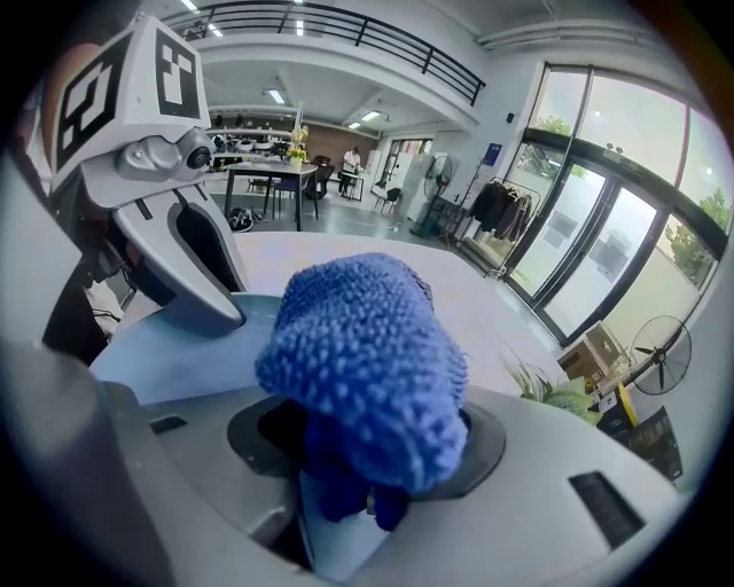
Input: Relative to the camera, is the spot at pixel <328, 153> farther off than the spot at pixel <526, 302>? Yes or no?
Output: Yes
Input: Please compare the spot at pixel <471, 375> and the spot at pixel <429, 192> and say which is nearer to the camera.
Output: The spot at pixel <471, 375>
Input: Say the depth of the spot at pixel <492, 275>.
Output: 2.57 meters
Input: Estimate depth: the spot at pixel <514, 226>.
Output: 2.07 meters
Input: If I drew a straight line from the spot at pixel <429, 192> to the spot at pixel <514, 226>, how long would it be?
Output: 1.97 meters
